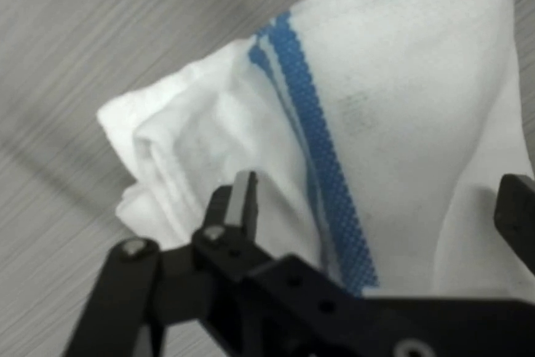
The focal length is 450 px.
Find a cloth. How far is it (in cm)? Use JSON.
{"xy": [356, 103], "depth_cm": 13.8}
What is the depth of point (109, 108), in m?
0.16
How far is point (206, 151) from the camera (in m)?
0.16
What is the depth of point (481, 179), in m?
0.16
